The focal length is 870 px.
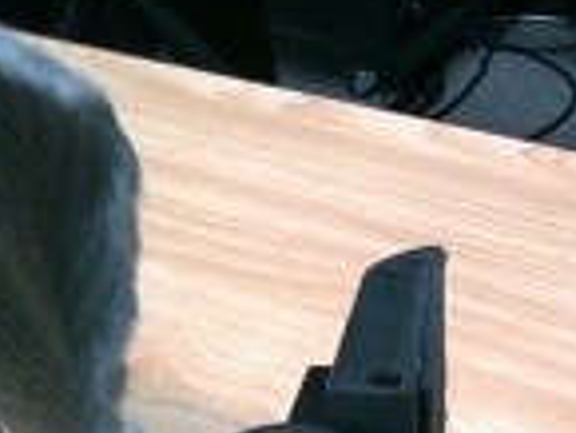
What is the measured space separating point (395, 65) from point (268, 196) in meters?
1.271

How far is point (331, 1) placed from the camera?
1.528 metres

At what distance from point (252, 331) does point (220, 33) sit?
1.288 metres

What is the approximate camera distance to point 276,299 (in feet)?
1.043

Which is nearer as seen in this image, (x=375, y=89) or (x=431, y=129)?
(x=431, y=129)

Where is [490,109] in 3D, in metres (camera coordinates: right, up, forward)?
(0.383, 0.204, 1.613)

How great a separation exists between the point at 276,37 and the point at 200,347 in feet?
4.423

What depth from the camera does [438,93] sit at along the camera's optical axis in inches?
66.42

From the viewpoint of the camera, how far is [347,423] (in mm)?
75

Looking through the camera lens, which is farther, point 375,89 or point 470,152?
point 375,89

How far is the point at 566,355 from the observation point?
0.885 ft

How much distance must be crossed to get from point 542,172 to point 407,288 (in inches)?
10.81

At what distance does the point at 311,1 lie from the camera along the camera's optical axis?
153.7 cm

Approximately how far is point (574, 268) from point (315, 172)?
12.4cm

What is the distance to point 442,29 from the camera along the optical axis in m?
1.661

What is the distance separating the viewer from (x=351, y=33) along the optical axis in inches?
61.11

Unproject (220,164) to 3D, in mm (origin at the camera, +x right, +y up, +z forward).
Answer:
(-27, 22, 397)

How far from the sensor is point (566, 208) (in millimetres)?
331

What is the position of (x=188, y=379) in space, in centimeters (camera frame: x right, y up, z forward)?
(-3.1, -5.4, 29.4)

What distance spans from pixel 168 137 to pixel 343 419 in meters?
0.356
